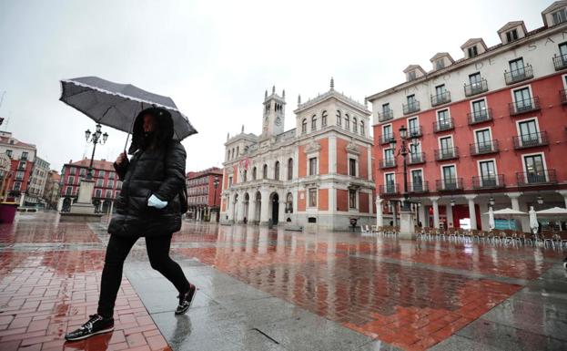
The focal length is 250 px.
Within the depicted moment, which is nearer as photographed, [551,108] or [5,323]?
[5,323]

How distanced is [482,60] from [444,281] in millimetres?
22973

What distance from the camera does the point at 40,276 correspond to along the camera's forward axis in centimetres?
376

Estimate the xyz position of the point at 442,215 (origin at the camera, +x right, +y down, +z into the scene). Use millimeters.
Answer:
(14954, 3760, 23891)

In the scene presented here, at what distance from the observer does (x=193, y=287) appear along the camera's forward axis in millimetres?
2762

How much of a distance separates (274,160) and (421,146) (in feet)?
60.2

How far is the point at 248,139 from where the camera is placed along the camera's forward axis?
43000 millimetres

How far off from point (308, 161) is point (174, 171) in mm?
28048

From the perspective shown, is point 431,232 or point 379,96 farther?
point 379,96

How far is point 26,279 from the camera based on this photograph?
11.7 ft

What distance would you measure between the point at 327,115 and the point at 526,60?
54.3ft

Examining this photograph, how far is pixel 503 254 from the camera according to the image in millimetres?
8719

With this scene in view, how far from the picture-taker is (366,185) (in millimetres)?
30141

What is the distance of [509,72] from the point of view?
18766 millimetres

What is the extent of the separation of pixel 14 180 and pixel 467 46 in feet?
246

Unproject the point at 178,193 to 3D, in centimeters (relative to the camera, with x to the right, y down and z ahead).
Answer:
(-107, 19, 259)

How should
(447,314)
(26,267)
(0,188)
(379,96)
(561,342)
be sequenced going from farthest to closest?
1. (379,96)
2. (0,188)
3. (26,267)
4. (447,314)
5. (561,342)

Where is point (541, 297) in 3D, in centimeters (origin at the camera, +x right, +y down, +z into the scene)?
(345, 163, 341)

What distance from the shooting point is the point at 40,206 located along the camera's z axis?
67.6m

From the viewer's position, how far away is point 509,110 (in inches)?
727

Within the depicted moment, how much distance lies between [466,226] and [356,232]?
369 inches

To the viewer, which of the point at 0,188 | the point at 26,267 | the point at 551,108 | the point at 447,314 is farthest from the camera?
the point at 551,108

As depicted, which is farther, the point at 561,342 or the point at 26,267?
the point at 26,267
